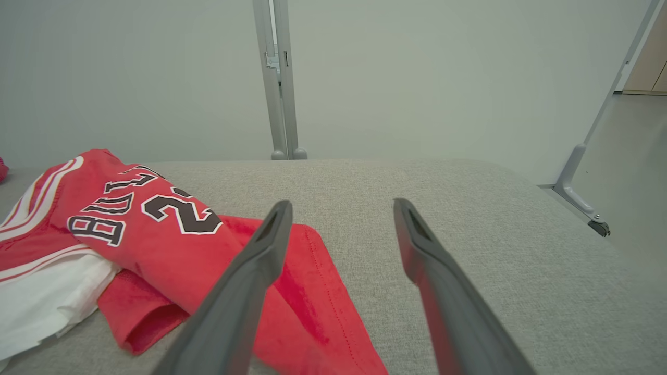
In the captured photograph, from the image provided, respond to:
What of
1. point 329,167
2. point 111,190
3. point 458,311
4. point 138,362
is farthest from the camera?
point 329,167

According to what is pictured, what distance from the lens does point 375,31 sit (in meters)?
0.56

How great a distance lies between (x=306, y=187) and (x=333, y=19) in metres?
0.42

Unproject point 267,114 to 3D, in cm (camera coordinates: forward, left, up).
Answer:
(66.2, 16.8, 18.7)

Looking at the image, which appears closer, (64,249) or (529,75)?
(64,249)

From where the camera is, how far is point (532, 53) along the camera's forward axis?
585mm

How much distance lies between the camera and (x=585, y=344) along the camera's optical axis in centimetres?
18.2

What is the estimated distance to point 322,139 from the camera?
2.304 ft

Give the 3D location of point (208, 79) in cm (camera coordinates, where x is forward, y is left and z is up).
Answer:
(60.1, 29.4, 25.5)

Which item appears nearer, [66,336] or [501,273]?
[66,336]

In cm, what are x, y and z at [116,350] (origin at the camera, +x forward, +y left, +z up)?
(17.1, 15.1, -11.4)

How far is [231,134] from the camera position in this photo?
0.68m

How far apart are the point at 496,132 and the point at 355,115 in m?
0.39

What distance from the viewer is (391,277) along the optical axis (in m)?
0.23

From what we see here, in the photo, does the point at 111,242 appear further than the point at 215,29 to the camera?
No

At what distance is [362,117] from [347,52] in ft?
0.52

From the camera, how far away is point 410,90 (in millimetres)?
627

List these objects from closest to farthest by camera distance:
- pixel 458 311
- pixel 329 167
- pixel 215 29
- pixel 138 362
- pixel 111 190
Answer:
pixel 458 311
pixel 138 362
pixel 111 190
pixel 329 167
pixel 215 29

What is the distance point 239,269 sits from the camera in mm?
74

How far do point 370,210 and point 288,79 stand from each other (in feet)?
1.47

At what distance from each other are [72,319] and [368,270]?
0.23 metres

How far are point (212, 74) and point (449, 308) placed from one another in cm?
68.3

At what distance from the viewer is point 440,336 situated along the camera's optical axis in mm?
65
